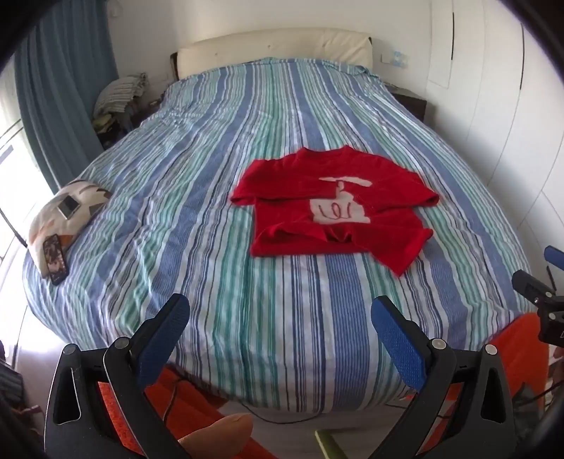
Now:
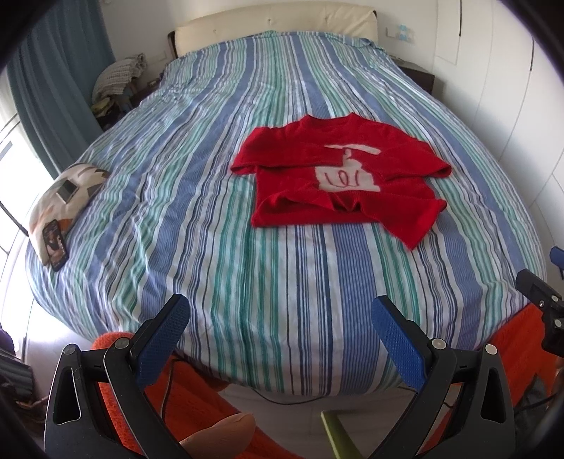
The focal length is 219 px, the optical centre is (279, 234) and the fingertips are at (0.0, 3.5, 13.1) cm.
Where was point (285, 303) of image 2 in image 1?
[281, 326]
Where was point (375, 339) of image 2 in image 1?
[365, 357]
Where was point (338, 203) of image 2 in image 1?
[331, 235]
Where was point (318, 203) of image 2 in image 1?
[313, 235]
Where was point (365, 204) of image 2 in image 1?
[356, 235]
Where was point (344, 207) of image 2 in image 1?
[337, 238]
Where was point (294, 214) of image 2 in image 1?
[290, 244]
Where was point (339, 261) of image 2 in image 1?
[332, 288]
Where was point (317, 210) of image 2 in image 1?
[311, 242]
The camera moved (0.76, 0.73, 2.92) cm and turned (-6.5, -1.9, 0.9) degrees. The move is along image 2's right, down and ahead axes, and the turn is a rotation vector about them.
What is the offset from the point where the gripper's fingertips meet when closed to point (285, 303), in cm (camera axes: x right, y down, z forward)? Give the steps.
Same point in image 1: (281, 326)
Lens distortion: small
With the camera's turn undone = (281, 326) rotated by (6.5, 1.9, -0.9) degrees = (289, 298)
Disparity in y = 298 − 303 = -5 px, too small to triangulate
Estimated depth ≈ 28.8 cm
Right of the camera ≈ 0.8 cm
Down from the camera ≈ 9.4 cm
From the fingertips = (right, down, depth) − fingertips = (0.8, 9.4, 28.8) − (0.0, 3.5, 13.1) = (0.8, 5.9, 15.7) cm
Between the fingers? no
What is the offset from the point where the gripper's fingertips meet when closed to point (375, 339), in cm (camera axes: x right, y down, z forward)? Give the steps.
Same point in image 1: (365, 357)
Lens distortion: too large to triangulate
Estimated depth ≈ 24.6 cm
Right of the camera ≈ 12.8 cm
Down from the camera ≈ 13.9 cm
From the fingertips = (right, down, depth) − fingertips = (12.8, 13.9, 24.6) − (0.0, 3.5, 13.1) = (12.8, 10.4, 11.5) cm
Between the fingers? no
